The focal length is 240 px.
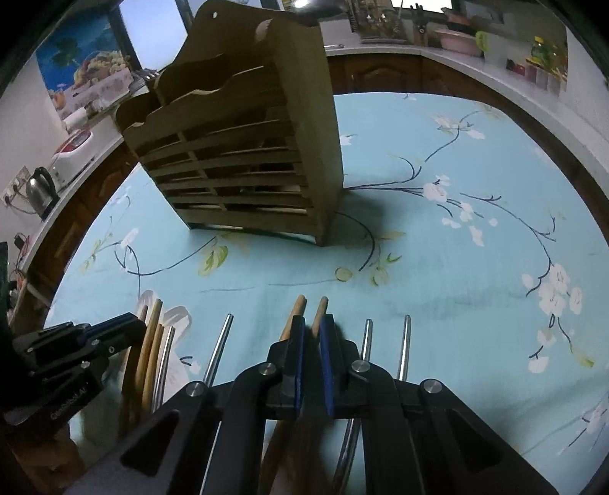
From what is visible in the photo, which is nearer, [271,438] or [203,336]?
[271,438]

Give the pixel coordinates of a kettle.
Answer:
(39, 186)

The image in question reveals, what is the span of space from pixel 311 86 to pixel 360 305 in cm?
12.0

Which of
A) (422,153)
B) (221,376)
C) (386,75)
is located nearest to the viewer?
(221,376)

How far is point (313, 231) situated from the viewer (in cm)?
15.3

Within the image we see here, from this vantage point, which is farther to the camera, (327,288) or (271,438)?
(327,288)

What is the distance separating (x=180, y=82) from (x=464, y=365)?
220mm

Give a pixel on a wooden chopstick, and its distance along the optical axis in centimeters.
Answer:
[322,305], 13.1 centimeters

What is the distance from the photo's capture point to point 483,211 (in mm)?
144

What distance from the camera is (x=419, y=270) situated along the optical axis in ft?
0.427

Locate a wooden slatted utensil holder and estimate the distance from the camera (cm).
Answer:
[247, 152], 11.6 cm

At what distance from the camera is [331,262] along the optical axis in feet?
0.487

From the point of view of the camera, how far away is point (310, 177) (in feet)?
0.400

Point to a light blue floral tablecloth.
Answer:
[458, 267]

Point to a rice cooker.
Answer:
[71,148]

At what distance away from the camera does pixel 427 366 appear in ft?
0.312

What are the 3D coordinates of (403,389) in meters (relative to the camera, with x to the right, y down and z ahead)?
(0.032, 0.045, 0.061)

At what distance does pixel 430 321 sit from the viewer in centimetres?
10.9

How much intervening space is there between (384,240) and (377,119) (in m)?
0.209

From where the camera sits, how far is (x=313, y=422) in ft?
0.301

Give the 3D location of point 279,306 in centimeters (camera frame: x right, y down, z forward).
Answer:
(-1.5, 3.5, 13.7)

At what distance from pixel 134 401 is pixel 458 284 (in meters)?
0.228
